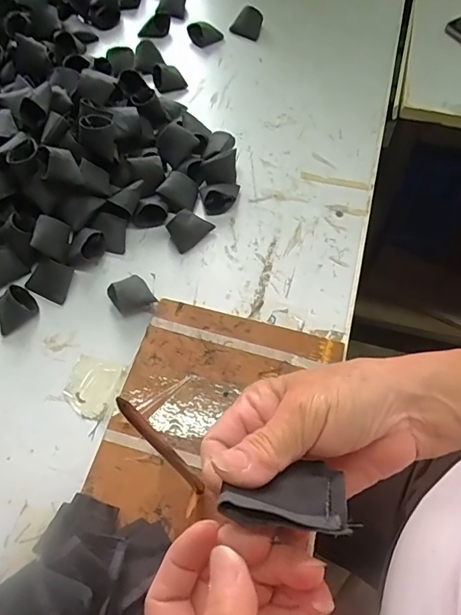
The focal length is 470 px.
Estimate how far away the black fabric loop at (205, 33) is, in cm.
63.8
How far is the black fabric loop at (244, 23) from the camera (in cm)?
63.8
